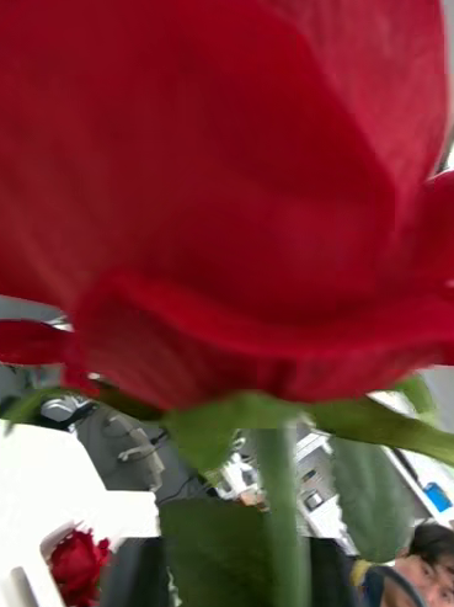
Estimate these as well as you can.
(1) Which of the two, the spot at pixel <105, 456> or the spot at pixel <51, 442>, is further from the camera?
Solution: the spot at pixel <105, 456>
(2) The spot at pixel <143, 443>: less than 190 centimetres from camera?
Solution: no
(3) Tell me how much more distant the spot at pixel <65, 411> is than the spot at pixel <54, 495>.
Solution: approximately 144.8 centimetres
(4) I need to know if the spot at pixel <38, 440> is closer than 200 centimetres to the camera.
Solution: yes
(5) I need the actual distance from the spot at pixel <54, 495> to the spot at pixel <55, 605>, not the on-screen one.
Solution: approximately 25.8 centimetres
